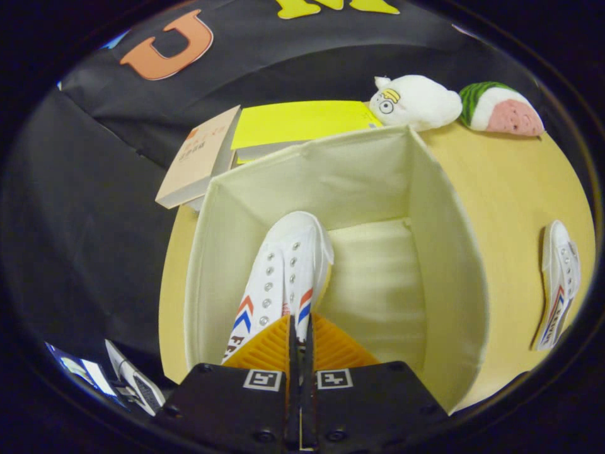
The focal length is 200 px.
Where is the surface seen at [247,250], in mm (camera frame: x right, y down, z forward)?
(-55, 27, 201)

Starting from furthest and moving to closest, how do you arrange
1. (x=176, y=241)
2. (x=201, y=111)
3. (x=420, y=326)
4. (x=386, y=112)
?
(x=201, y=111) → (x=176, y=241) → (x=386, y=112) → (x=420, y=326)

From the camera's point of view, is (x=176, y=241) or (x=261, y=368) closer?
(x=261, y=368)

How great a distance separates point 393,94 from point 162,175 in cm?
83.4

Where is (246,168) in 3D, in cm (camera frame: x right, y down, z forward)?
(-4.9, -5.9, 16.8)

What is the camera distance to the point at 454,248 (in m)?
0.099

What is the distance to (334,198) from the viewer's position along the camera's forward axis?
0.210 metres

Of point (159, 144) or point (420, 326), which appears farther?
point (159, 144)

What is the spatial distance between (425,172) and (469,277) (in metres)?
0.093

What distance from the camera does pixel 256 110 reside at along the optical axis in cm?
33.7

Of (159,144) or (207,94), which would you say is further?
(159,144)

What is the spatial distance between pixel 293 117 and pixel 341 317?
0.363 m

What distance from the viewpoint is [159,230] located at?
0.653 metres

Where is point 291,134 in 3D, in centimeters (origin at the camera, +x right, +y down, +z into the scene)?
(-1.7, -16.4, 28.3)

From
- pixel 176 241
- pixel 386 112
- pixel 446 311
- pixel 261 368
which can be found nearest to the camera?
pixel 261 368

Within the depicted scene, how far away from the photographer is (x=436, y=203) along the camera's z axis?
0.121 m

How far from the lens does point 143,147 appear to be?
531mm

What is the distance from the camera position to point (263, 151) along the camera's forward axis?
0.934 ft

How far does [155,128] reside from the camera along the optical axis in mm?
483

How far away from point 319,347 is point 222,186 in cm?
17.4

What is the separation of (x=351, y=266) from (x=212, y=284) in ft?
0.534

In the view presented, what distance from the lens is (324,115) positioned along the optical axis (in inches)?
12.41

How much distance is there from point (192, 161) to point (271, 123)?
0.532 ft
